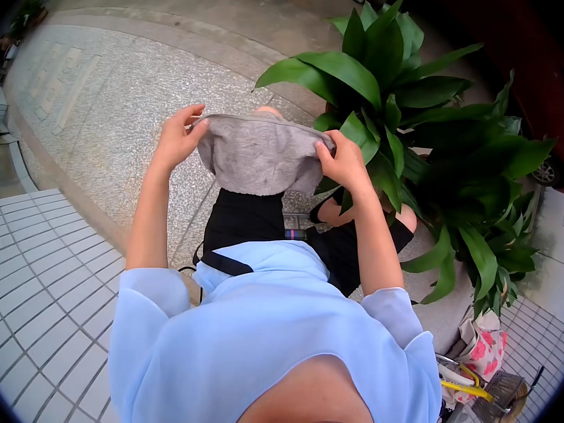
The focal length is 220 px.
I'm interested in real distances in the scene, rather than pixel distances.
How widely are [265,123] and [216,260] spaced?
28.3 cm

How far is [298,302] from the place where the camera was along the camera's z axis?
0.23 m

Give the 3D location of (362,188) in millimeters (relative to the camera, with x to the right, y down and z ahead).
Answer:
(125, -36, 316)

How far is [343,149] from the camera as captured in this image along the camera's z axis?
338 mm

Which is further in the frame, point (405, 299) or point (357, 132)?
point (357, 132)

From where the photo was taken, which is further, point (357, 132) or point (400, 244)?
point (400, 244)

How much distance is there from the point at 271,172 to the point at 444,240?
46.2cm

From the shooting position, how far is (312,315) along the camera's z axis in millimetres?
203

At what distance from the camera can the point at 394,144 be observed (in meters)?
0.40

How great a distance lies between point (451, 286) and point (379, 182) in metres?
0.43

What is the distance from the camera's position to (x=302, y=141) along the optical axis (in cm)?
37.8

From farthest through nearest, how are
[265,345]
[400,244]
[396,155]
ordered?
[400,244] → [396,155] → [265,345]

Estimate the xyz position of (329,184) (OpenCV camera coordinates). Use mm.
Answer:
(104, -58, 461)

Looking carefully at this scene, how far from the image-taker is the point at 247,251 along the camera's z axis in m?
0.42

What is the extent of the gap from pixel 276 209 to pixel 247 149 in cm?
17.5

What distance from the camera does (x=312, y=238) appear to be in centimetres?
54.3

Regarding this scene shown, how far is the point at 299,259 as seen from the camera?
0.42m

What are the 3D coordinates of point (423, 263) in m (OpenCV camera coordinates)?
(0.333, 0.122, 0.417)

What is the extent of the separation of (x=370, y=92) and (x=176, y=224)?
0.86 meters

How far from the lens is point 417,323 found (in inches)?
9.61

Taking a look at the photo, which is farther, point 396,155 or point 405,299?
point 396,155

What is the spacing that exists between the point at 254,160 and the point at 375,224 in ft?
0.78

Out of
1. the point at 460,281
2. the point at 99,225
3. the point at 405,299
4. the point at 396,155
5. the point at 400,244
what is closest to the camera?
the point at 405,299
